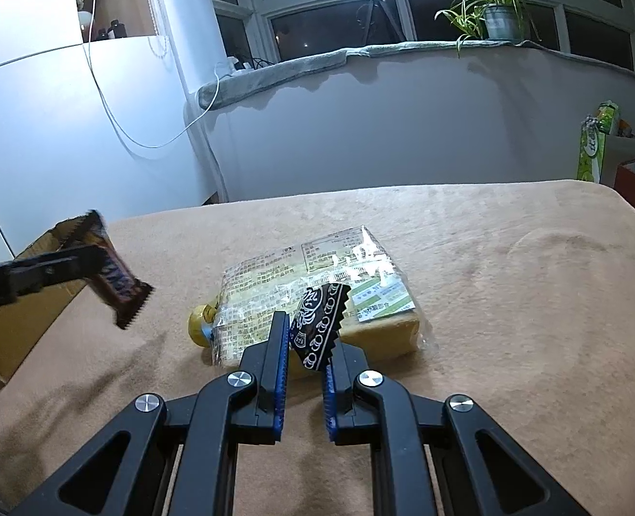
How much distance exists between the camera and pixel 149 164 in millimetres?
592

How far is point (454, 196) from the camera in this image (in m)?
0.286

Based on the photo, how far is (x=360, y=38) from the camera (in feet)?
3.696

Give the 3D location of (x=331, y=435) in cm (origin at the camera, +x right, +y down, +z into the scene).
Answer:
(0.4, 4.6, 6.8)

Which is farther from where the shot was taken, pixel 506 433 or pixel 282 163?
pixel 282 163

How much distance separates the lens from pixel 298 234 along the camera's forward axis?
0.934 ft

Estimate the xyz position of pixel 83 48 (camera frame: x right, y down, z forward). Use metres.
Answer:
(-0.469, -0.424, 0.342)

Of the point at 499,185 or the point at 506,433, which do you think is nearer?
the point at 506,433

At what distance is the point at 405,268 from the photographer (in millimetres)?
213

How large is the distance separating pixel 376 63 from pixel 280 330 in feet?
2.237

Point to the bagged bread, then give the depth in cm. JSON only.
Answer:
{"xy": [270, 295], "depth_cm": 16.1}

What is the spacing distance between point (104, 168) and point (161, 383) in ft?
1.703

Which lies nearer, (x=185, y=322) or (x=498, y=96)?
(x=185, y=322)

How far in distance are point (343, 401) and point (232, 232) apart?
0.882 feet

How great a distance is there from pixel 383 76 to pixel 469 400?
0.702 meters

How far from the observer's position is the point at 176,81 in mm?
647

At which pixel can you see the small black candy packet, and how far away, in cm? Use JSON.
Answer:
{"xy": [316, 327], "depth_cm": 9.9}

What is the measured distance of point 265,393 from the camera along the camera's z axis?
7.6 cm

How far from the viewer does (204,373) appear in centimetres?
16.5
